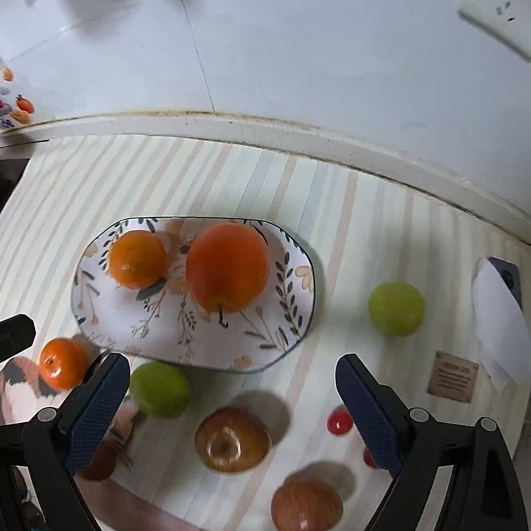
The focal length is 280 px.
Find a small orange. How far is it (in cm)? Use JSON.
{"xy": [137, 257], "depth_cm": 26.5}
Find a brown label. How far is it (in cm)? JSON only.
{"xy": [452, 379], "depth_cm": 22.3}
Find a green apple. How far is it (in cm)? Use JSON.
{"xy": [159, 386], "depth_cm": 22.9}
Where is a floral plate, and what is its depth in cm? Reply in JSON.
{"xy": [157, 322], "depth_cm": 28.9}
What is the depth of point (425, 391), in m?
0.23
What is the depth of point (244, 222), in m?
0.29
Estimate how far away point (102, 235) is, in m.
0.31
